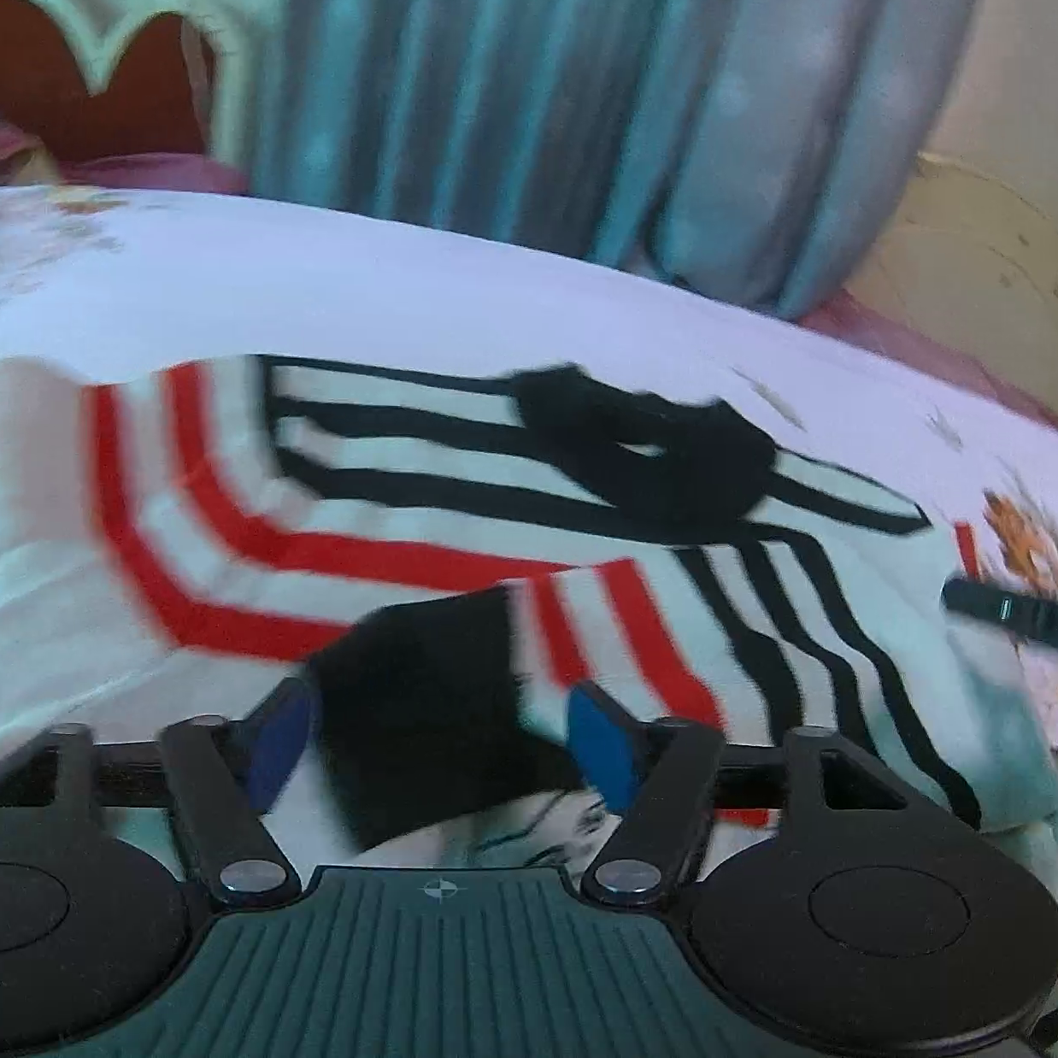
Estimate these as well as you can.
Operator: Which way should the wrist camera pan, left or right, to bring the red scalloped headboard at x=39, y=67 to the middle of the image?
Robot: left
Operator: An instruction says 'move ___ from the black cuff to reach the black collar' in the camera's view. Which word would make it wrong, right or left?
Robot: left
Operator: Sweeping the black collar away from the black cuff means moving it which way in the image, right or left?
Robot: right
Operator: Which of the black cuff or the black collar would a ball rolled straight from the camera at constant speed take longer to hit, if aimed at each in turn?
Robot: the black collar
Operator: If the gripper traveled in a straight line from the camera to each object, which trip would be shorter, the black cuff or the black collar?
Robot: the black cuff
